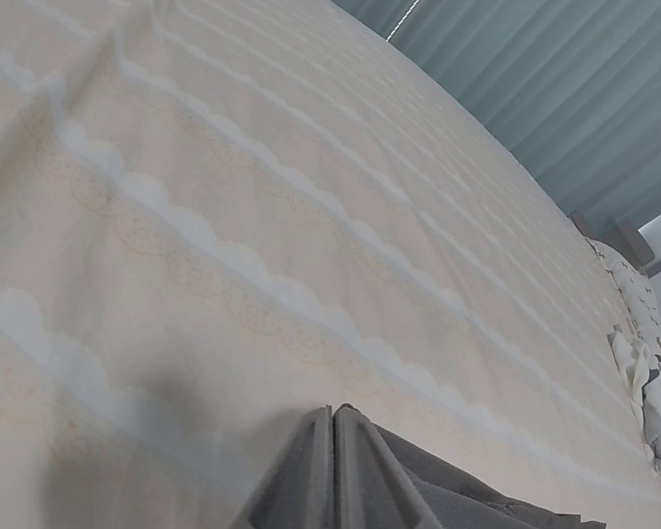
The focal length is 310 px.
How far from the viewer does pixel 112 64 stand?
0.148 meters

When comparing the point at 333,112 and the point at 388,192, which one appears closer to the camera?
the point at 388,192

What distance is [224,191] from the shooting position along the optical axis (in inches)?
5.97

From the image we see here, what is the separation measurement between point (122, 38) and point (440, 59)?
4.484 ft

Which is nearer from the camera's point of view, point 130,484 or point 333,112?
point 130,484

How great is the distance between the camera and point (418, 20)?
104.3 cm

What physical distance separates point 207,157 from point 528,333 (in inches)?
12.42

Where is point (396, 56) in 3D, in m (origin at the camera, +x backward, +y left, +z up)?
(-0.777, -0.193, 0.607)

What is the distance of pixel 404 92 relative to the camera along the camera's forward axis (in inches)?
20.25

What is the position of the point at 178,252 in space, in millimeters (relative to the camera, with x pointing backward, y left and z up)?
(-121, 64, 5)

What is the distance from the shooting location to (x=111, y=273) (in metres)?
0.100

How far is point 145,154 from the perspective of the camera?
5.28 inches

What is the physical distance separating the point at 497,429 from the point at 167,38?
38.6cm

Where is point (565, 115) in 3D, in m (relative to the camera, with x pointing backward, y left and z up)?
(-1.094, -1.075, 0.677)

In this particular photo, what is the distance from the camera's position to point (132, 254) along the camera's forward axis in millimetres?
109

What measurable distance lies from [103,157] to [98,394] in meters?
0.106

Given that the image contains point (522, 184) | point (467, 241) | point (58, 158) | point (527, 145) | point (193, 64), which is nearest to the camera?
point (58, 158)

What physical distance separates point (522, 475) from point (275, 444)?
0.179 m

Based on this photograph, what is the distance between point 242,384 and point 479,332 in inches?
7.15

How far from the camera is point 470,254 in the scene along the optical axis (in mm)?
280

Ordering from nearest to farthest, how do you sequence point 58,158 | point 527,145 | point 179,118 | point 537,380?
point 58,158 → point 179,118 → point 537,380 → point 527,145

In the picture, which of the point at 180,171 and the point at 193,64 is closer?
the point at 180,171

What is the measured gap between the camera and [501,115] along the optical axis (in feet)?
3.953
